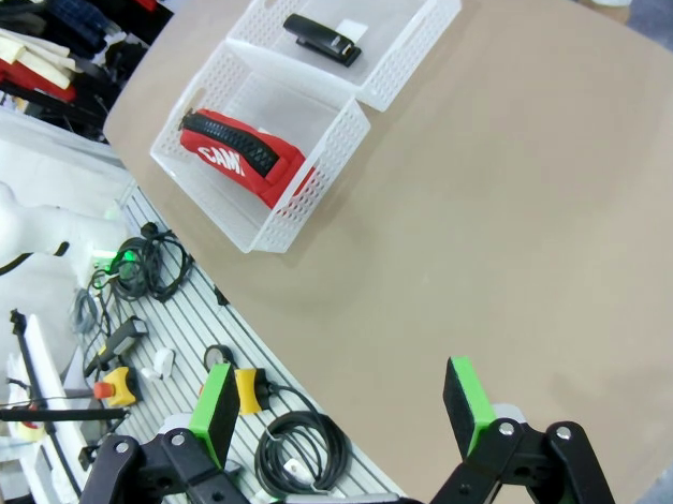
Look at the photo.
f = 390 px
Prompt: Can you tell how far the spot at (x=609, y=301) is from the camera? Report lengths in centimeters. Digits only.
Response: 30.4

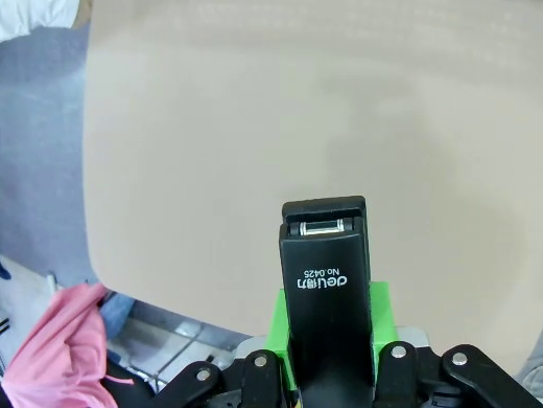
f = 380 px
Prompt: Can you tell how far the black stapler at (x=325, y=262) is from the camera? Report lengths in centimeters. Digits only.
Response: 11.8

